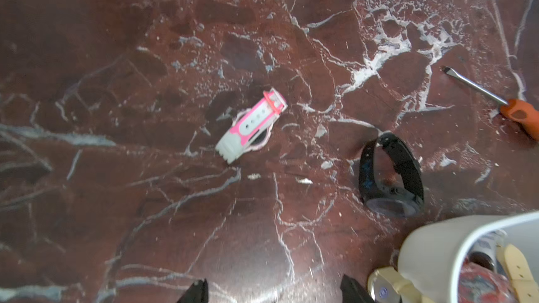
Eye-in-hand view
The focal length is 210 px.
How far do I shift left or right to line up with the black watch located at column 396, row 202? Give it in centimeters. right by 10.4 cm
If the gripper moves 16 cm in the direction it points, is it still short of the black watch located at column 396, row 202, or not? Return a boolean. false
